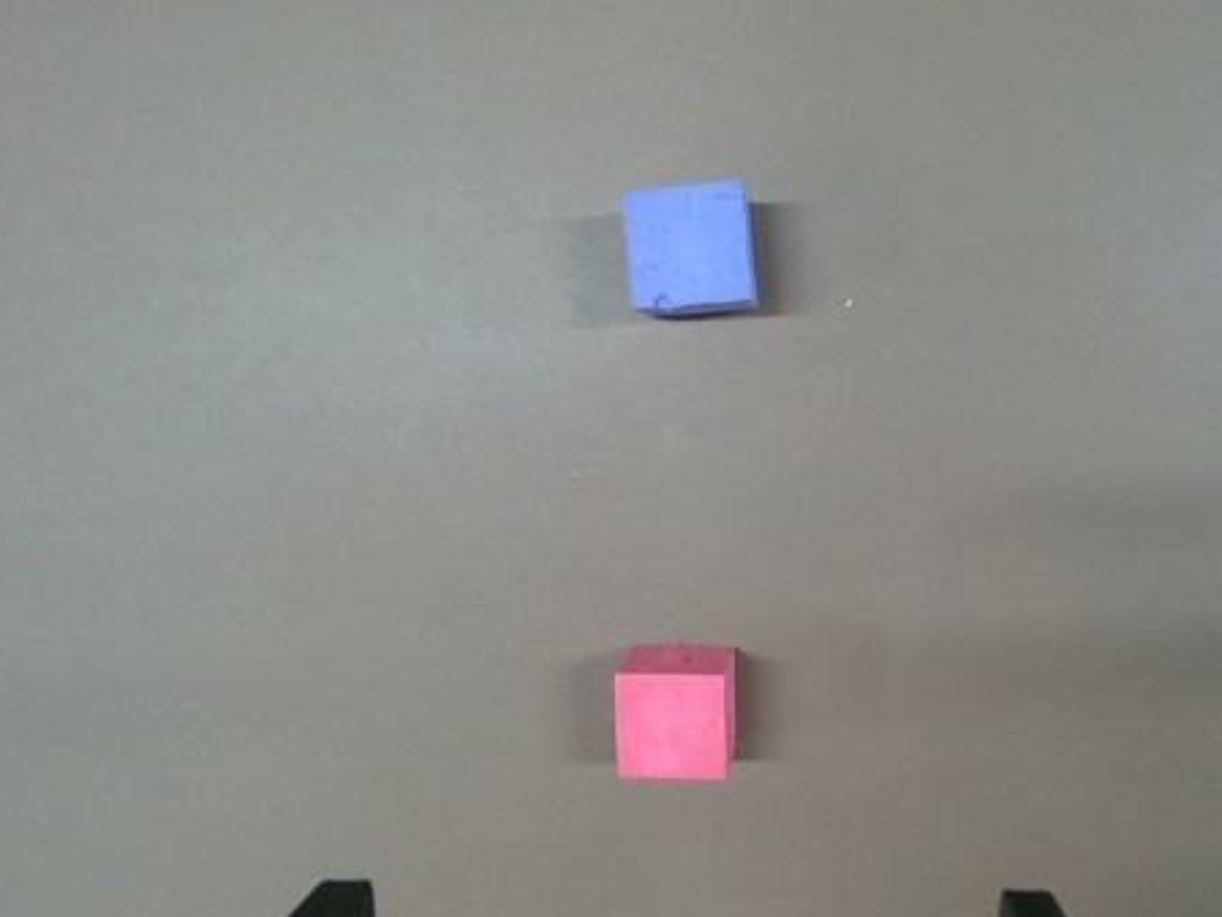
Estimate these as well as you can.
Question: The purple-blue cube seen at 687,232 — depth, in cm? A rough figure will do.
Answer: About 53 cm.

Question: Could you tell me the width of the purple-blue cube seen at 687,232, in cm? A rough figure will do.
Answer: About 6 cm.

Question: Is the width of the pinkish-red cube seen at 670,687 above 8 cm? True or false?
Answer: False.

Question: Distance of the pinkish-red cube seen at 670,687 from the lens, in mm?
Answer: About 567 mm.

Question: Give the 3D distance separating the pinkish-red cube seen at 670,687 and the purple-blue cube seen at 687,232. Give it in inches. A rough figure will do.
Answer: About 9 in.

